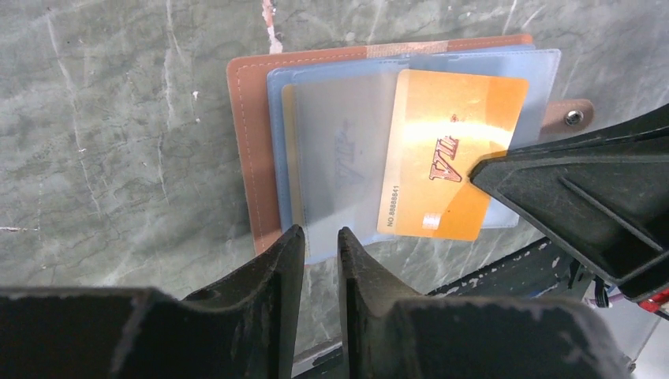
**I want to know how far pixel (428, 27) is from the camera.**
6.1 in

**Straight-line distance, pixel (626, 63) to pixel (118, 295)?**
12.8 in

**How far is it from pixel (604, 209) over to pixel (333, 133)?**
4.8 in

**Which is the closer of the two, pixel (118, 295) or pixel (333, 133)?**
pixel (118, 295)

**what's the real distance pixel (629, 287) to pixel (428, 27)**
5.8 in

**which one is more distant pixel (156, 52) or pixel (604, 209)**
pixel (604, 209)

**is pixel (626, 63) closer than 6 in to the camera
True or false?**
false

